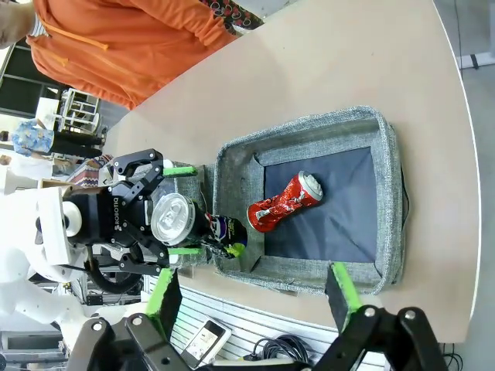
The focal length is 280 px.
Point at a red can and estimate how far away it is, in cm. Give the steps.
Pixel: (282, 204)
Endpoints: (252, 226), (317, 181)
Size in the image = √((317 - 252)² + (226 - 181)²) = 79 px
Actual size ≈ 12.7 cm
Distance from the camera = focal length · actual size / size in the image = 280 · 12.7 / 79 = 45.0 cm
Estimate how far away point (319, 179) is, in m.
0.42
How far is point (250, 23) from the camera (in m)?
1.57
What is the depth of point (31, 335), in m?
3.81
